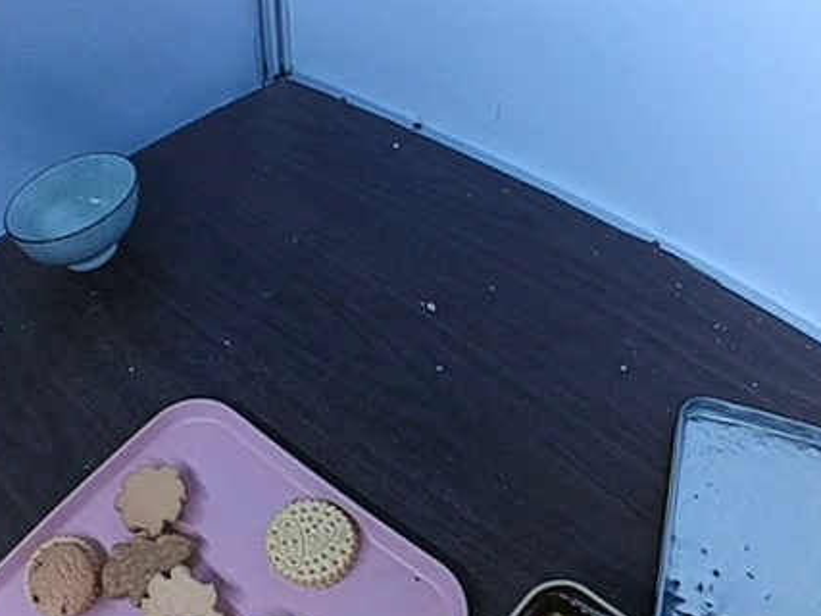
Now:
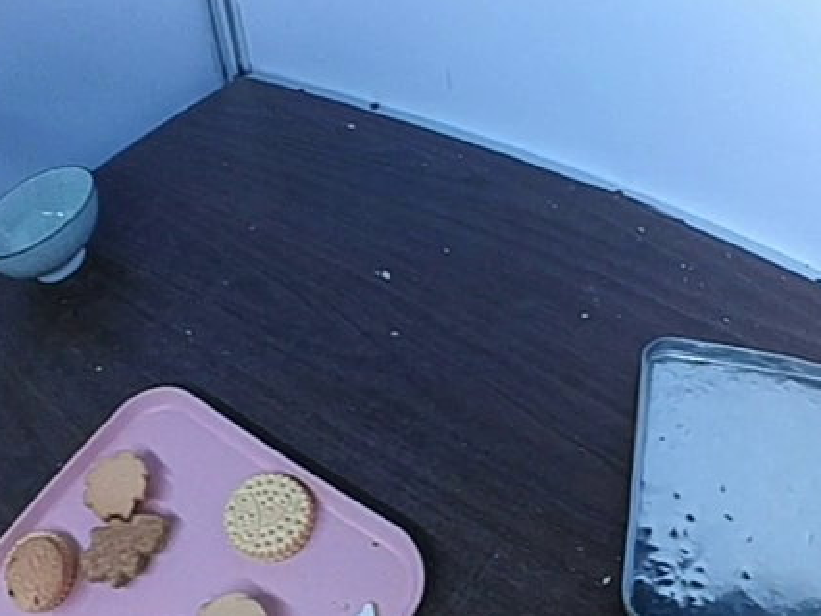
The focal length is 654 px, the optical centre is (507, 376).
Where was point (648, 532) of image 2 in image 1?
[677, 584]
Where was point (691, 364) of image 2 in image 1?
[722, 425]
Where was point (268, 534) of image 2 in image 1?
[311, 562]
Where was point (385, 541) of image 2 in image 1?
[428, 578]
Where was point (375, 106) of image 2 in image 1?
[419, 127]
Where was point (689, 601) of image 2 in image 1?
out of view
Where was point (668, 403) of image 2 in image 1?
[700, 461]
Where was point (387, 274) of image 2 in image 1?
[432, 305]
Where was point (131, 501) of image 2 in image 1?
[161, 519]
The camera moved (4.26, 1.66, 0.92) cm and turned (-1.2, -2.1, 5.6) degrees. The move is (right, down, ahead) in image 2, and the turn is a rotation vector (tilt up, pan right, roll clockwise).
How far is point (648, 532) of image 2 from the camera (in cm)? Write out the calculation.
In image 1: (677, 584)
Lens distortion: too large to triangulate
Estimated depth ≈ 32.6 cm
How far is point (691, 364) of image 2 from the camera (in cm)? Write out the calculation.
In image 1: (722, 425)
Lens distortion: too large to triangulate
Estimated depth ≈ 39.7 cm
